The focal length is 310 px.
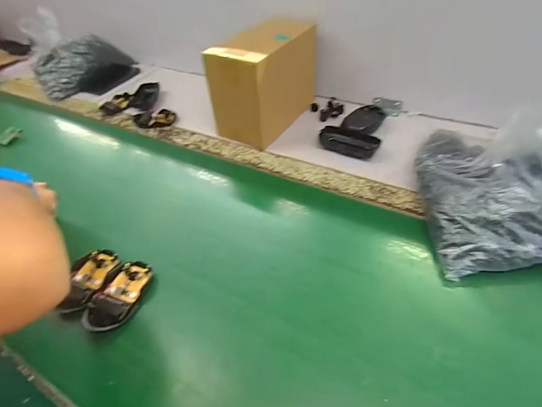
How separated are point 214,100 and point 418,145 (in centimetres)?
37.8

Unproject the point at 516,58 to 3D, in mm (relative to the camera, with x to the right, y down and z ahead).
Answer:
(474, -279, 606)

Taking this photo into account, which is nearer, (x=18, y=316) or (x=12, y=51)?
(x=18, y=316)

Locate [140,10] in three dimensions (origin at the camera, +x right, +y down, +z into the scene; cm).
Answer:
(-44.8, -66.2, 107.7)

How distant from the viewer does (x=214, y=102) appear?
1.918 feet

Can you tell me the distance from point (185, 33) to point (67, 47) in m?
0.458

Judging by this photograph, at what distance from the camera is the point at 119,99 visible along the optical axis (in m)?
0.782

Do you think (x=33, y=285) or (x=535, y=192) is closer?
(x=33, y=285)

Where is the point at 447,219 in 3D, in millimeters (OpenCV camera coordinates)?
(228, 21, 405)

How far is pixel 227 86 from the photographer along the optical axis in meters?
0.541

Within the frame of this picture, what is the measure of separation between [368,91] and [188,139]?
406 millimetres

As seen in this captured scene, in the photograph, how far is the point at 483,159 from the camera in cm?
45.5

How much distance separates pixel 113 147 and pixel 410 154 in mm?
575

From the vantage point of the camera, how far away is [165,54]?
3.869 ft

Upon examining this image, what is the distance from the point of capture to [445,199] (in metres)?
0.422

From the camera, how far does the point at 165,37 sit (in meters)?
1.155

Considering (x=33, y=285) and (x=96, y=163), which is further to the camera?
(x=96, y=163)

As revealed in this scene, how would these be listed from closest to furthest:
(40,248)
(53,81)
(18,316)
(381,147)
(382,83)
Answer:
(18,316) → (40,248) → (381,147) → (382,83) → (53,81)

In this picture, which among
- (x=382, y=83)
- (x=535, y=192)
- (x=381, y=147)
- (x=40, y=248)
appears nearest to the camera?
(x=40, y=248)

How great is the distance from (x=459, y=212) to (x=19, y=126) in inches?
36.79

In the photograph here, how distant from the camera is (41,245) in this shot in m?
0.256

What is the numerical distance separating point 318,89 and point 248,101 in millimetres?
260

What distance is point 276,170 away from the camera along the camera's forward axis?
556 millimetres
